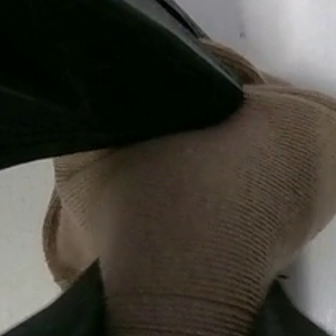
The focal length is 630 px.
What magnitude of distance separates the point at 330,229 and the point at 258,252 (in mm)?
40

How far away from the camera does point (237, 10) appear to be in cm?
15.4

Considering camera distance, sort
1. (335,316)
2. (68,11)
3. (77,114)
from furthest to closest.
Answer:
(335,316)
(77,114)
(68,11)

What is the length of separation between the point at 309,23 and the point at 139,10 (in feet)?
0.21

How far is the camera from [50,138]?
0.12 meters

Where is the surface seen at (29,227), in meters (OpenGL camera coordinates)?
(-0.035, -0.015, -0.162)

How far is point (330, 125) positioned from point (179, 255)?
0.05 meters

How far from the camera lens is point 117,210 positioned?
0.12 m

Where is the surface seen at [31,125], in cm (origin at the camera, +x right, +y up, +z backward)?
(-2.4, 0.7, -11.3)

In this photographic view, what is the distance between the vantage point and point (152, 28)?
0.10 m

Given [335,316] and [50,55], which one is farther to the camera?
[335,316]

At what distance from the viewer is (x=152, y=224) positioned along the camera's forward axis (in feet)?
0.38

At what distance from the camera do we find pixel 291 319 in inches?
4.00

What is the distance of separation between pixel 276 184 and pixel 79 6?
0.171 ft

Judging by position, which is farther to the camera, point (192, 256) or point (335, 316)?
point (335, 316)

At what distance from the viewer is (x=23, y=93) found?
0.340 feet

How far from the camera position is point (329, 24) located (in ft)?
0.49

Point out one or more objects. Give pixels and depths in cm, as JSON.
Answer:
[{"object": "tan-brown knit socks", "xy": [215, 194], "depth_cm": 11.8}]
